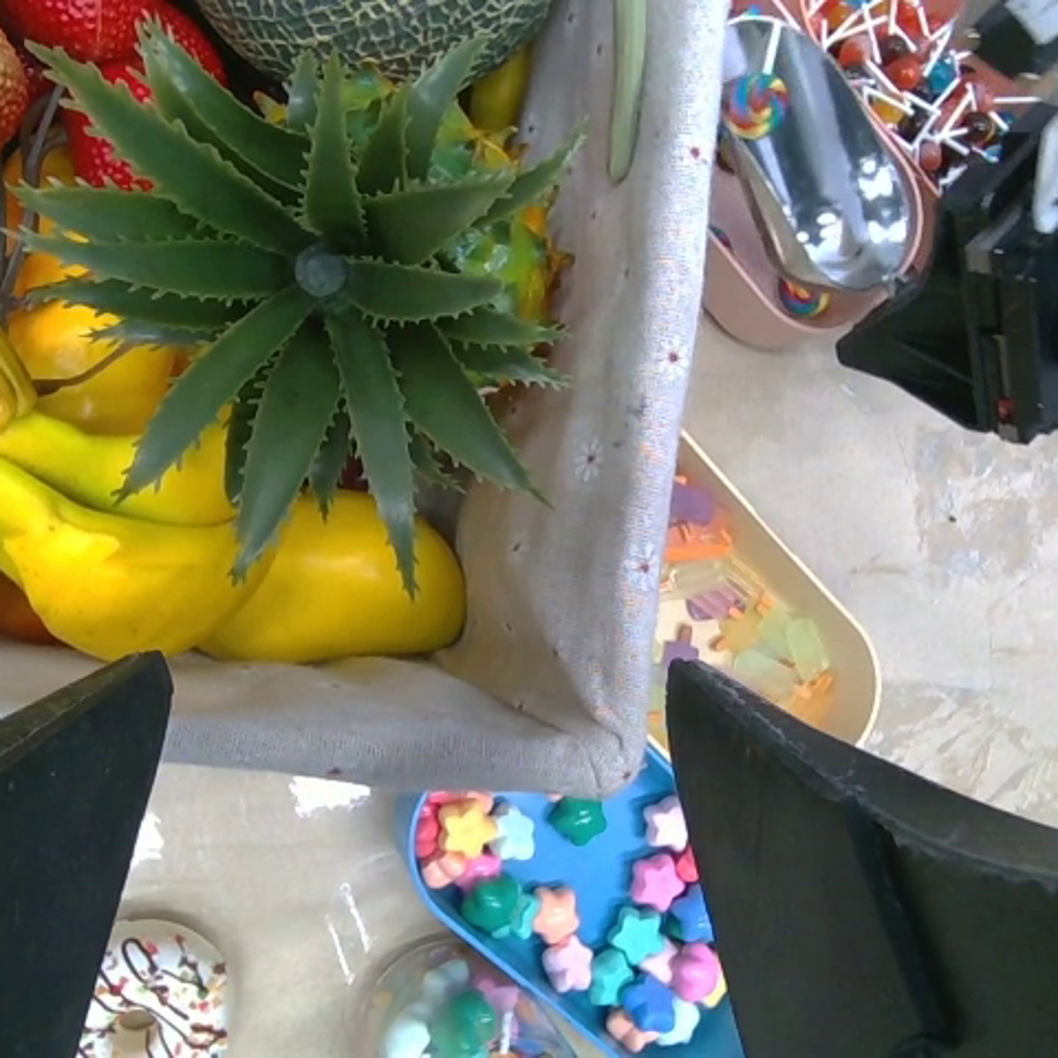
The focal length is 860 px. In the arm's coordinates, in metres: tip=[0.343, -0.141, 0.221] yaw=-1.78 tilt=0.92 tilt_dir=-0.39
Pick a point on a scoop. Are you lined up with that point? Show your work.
Scoop: pixel (816, 170)
Where the gripper would land if it went straight down: (339, 638)
Gap right in the picture ≈ 0.192 m
Gap up in the picture ≈ 0.183 m
Picture right, in the arm's axes = (cos(yaw), sin(yaw)) = (cos(-1.78), sin(-1.78)) = (-0.208, -0.978)
Picture up, in the arm's axes = (-sin(yaw), cos(yaw)) = (0.978, -0.208)
Move = gap right × picture right + gap up × picture up = 0.192 × (-0.208, -0.978) + 0.183 × (0.978, -0.208) = (0.139, -0.226) m
New position = tip + move = (0.343, -0.141) + (0.139, -0.226) = (0.482, -0.367) m
Length of the move = √(0.139² + (-0.226)²) = 0.265 m
Lined up (within 0.02 m)? 0.265 ≥ 0.02, so no
